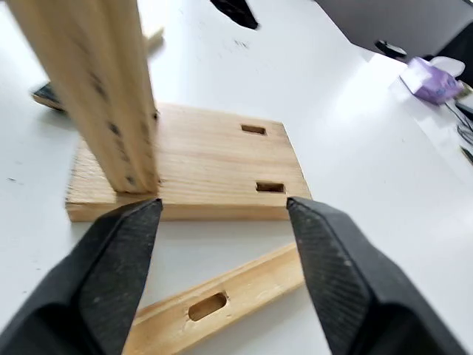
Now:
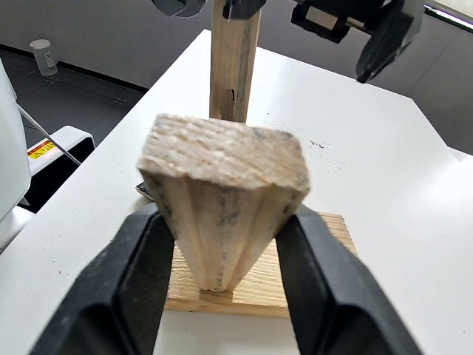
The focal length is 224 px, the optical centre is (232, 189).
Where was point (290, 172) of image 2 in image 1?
moved
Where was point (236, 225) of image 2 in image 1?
moved
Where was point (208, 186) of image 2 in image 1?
moved
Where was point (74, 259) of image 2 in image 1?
out of view
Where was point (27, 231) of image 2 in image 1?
out of view
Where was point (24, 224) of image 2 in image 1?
out of view
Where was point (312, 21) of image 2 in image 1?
out of view
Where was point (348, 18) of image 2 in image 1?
out of view
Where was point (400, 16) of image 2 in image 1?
moved
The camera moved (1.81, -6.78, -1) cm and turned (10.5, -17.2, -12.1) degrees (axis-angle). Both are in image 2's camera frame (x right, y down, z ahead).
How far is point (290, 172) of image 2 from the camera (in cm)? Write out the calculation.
Same point in image 1: it moved, so can't triangulate
Depth by eye ≈ 6.2 cm
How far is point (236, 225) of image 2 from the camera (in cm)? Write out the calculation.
Same point in image 1: it moved, so can't triangulate
Depth by eye ≈ 7.3 cm
